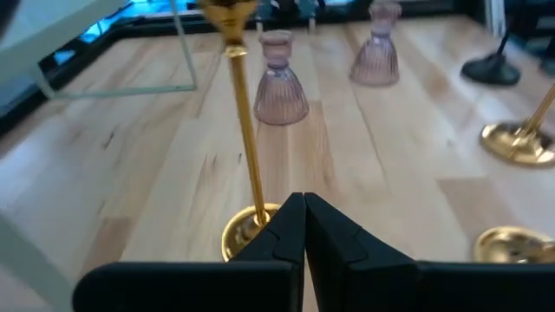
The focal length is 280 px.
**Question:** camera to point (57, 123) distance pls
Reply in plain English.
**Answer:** The depth is 37.5 centimetres.

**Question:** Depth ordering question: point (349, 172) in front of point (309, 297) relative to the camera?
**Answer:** No.

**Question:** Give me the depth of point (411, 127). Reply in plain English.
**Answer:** Looks like 31.7 centimetres.

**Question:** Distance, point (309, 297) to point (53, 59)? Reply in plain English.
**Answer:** Looks like 59.1 centimetres.

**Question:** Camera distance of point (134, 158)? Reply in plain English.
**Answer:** I'd say 31.0 centimetres.

